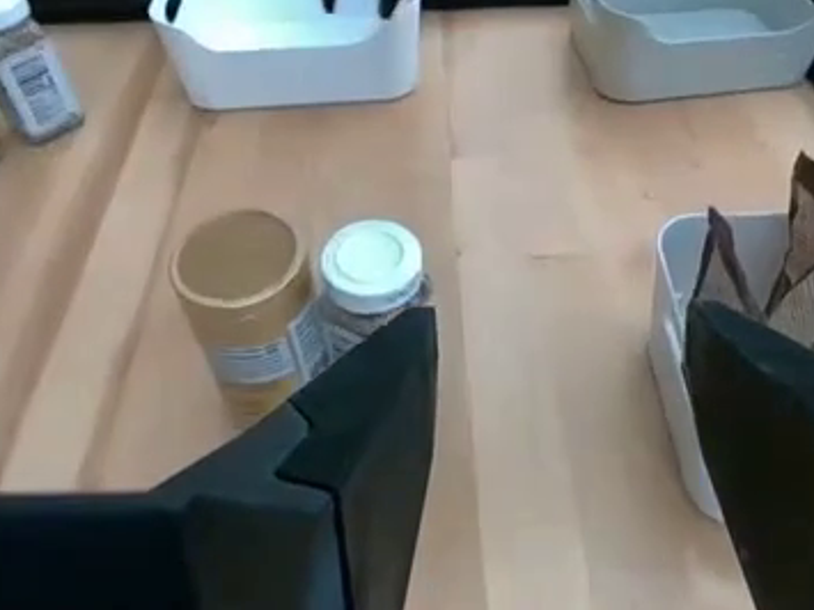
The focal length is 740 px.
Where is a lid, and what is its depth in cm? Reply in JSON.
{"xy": [374, 251], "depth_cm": 33.0}
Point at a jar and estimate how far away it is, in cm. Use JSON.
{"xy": [8, 44], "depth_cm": 49.3}
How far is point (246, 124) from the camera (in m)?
0.566
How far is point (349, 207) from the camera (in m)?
0.503
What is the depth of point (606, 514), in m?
0.353
